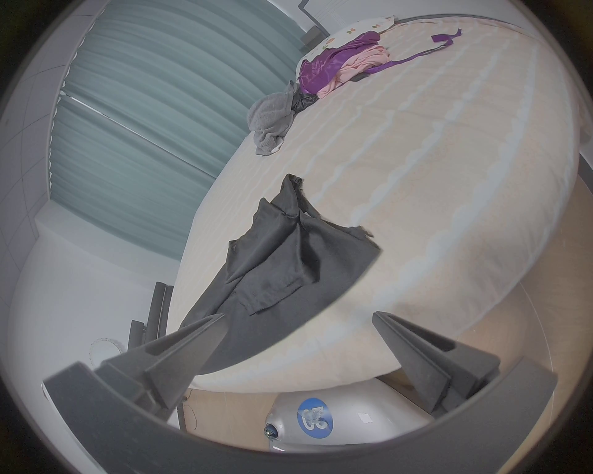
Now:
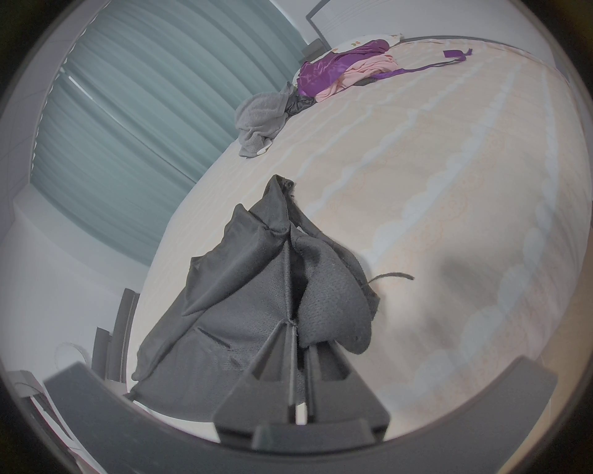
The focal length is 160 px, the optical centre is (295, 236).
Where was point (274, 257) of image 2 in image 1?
[290, 233]
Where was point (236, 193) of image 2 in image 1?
[258, 188]
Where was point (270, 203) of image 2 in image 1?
[285, 196]
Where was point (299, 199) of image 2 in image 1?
[306, 191]
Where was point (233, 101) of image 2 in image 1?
[241, 97]
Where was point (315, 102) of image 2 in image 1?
[317, 98]
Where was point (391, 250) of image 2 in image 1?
[359, 222]
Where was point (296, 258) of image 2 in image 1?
[304, 233]
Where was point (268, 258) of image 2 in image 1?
[287, 233]
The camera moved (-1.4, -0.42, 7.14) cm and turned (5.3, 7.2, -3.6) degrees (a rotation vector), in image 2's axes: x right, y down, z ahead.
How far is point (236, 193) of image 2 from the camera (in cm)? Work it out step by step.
Match in image 1: (258, 188)
Lens distortion: small
Corrected for the turn = (258, 188) rotated by (-5.3, -7.2, 3.6) degrees = (240, 199)
Parallax in y = 199 - 193 = 6 px, too small to triangulate
Estimated depth ≈ 31.2 cm
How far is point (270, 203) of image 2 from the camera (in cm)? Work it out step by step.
Match in image 1: (285, 196)
Lens distortion: small
Corrected for the turn = (285, 196) rotated by (-5.3, -7.2, 3.6) degrees = (267, 210)
Parallax in y = 210 - 203 = 7 px, too small to triangulate
Estimated depth ≈ 17.1 cm
